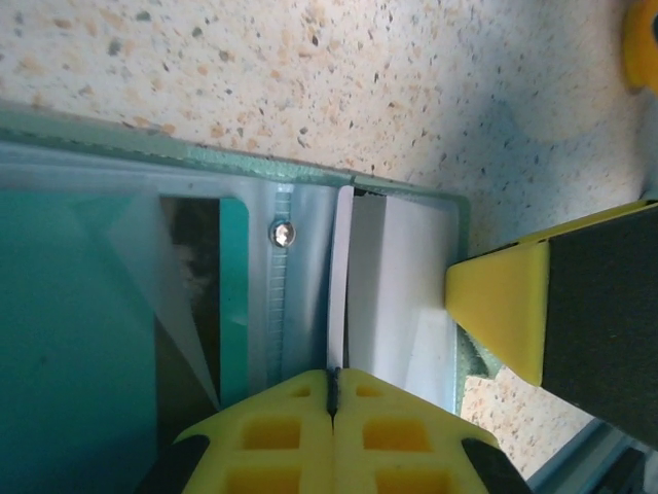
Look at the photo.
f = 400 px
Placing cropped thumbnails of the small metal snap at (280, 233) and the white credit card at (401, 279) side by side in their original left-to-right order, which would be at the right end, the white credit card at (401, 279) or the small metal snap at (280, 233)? The white credit card
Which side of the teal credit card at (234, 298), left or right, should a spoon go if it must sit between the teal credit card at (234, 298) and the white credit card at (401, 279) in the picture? Right
